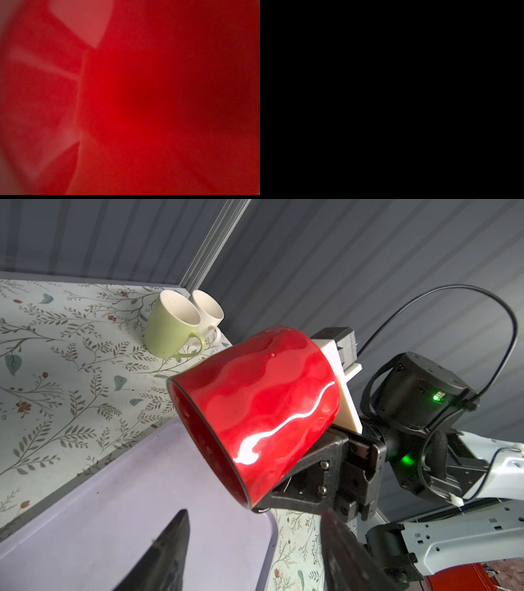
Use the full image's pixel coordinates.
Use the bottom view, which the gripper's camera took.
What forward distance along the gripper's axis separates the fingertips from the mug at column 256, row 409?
1.3 in in the pointing direction.
